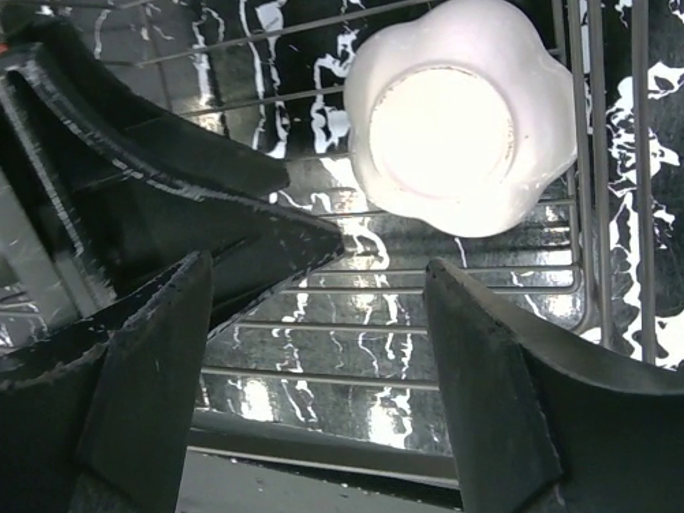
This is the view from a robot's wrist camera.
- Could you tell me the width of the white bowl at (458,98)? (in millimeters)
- Around 86 mm, I'd say.
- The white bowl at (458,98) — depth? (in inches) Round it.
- I'd say 7 in.
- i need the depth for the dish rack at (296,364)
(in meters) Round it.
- Somewhere near 0.33 m.
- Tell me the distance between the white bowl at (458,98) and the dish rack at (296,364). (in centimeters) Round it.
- ~21 cm
